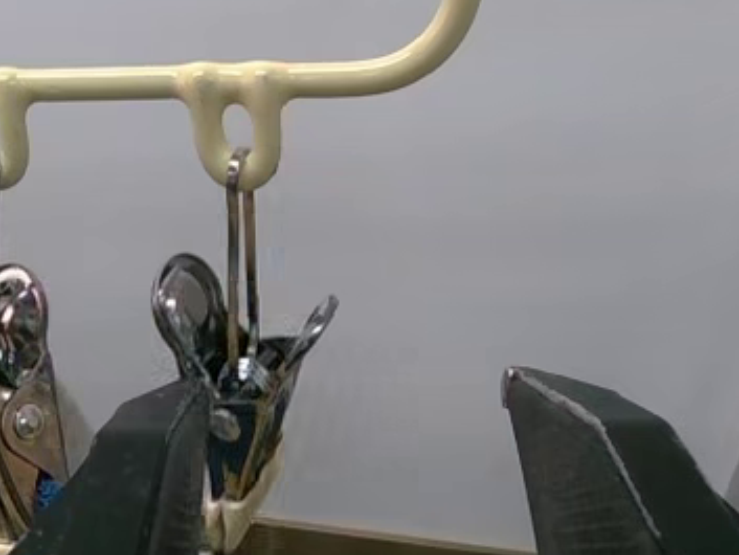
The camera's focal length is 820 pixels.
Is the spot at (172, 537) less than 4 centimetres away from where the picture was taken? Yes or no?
No.
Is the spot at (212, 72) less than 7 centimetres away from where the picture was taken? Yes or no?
No.
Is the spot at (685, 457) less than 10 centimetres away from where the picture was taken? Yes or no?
Yes.
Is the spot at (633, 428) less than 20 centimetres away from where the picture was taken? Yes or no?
Yes.
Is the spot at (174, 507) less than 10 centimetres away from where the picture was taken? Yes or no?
Yes.
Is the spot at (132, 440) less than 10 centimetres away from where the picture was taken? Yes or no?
Yes.
